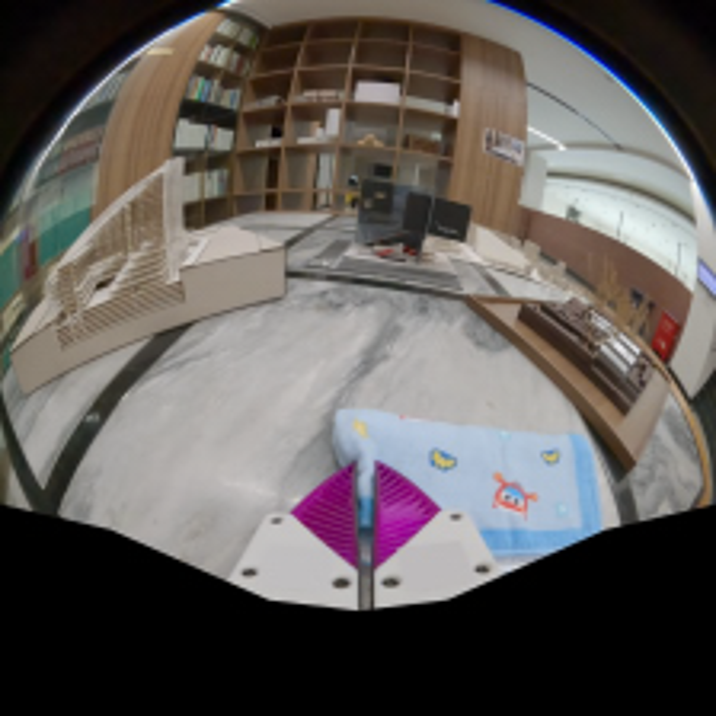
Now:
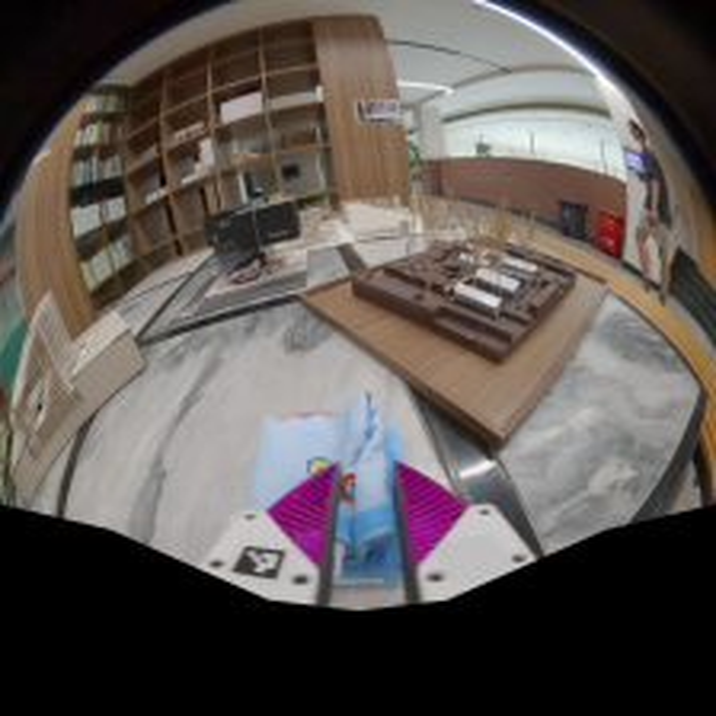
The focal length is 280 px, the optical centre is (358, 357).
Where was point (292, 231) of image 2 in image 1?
[460, 234]
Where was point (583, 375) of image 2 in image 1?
[658, 441]
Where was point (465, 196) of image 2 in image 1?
[548, 255]
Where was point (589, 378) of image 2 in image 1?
[660, 445]
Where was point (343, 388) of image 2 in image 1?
[538, 397]
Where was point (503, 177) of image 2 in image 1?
[588, 249]
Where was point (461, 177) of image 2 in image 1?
[550, 235]
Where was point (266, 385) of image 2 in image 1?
[467, 370]
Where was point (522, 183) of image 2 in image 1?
[603, 262]
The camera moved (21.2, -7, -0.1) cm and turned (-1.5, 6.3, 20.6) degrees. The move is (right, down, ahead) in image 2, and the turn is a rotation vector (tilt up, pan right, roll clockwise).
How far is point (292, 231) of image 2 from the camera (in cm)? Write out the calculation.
In image 1: (460, 234)
Lens distortion: too large to triangulate
Depth ≈ 59.5 cm
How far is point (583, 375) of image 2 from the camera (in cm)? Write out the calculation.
In image 1: (658, 441)
Lens distortion: too large to triangulate
Depth ≈ 27.1 cm
